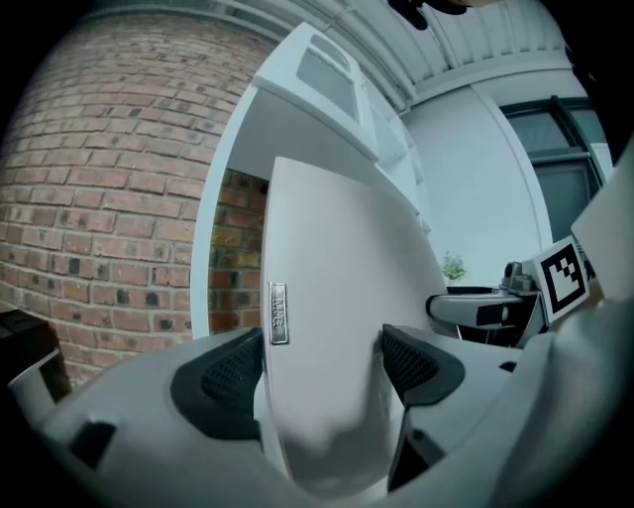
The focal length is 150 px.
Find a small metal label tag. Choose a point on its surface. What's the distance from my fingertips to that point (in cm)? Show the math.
Where the fingertips would meet: pixel (332, 323), depth ≈ 11.0 cm
Small metal label tag: pixel (279, 315), depth ≈ 7.1 cm
Forward = object depth - fingertip depth = 7.1 - 11.0 = -3.9 cm
Right of the fingertips ≈ -2.9 cm
Down from the fingertips ≈ -2.3 cm
Total distance = sqrt(forward^2 + right^2 + down^2) = sqrt((-3.9)^2 + (-2.9)^2 + (-2.3)^2) = 5.4 cm
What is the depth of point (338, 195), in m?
0.114
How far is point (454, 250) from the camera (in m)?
0.701
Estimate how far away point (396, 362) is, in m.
0.067
